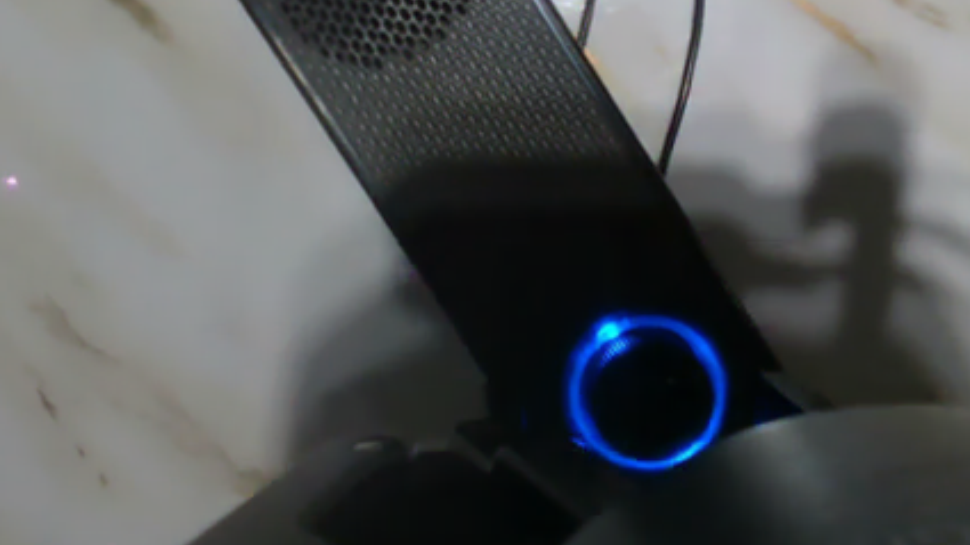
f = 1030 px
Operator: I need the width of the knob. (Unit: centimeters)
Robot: 3.5
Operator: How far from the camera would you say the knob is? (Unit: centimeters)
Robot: 23.4
